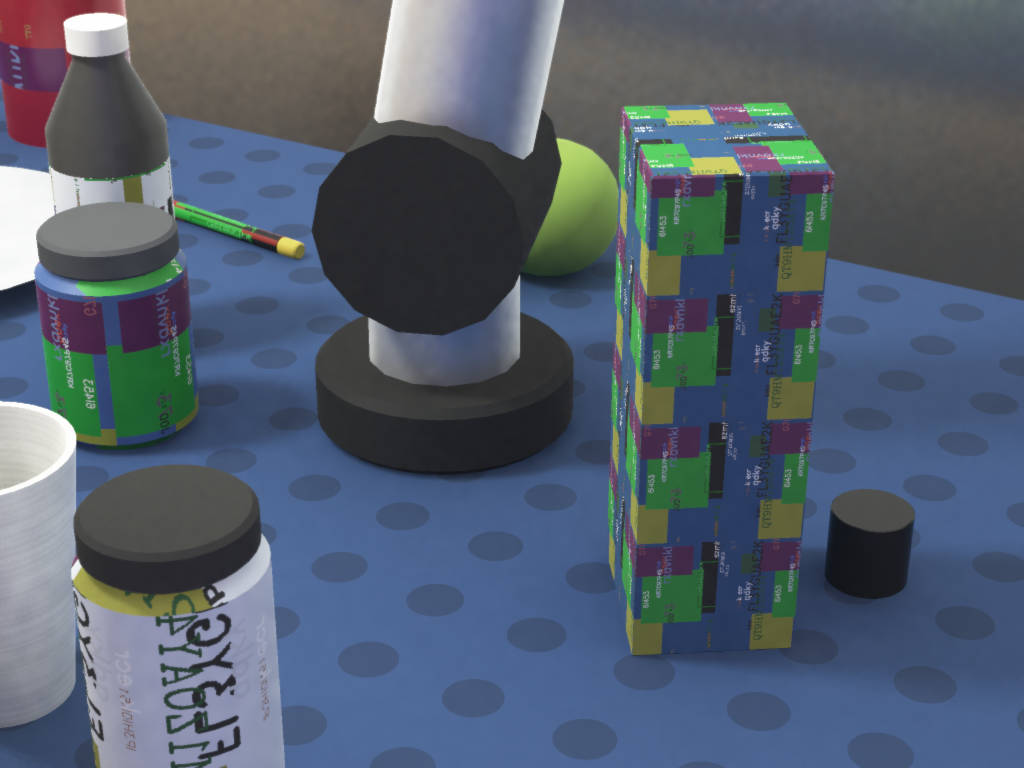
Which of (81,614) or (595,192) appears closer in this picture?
(81,614)

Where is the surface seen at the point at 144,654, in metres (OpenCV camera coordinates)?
(-0.113, 0.083, 0.560)

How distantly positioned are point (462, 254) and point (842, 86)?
62.7cm

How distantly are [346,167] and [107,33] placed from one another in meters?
0.170

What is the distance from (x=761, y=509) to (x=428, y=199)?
8.19 inches

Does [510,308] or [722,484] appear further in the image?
[510,308]

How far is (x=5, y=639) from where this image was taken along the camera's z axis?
0.656m

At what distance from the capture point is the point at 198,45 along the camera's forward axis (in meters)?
1.650

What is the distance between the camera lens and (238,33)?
1620 mm

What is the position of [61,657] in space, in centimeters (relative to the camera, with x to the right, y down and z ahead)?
(-16.9, 10.2, 68.0)

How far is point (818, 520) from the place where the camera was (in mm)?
811

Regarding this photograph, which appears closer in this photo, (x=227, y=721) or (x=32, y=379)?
(x=227, y=721)

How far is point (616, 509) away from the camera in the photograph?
749 mm

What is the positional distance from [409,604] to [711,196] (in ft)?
0.741

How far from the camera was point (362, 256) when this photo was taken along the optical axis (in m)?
0.809

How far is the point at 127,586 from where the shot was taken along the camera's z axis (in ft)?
1.813

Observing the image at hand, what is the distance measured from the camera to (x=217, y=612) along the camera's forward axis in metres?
0.559

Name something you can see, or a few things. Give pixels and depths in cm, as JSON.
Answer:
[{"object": "jar", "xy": [177, 622], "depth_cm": 55.5}]
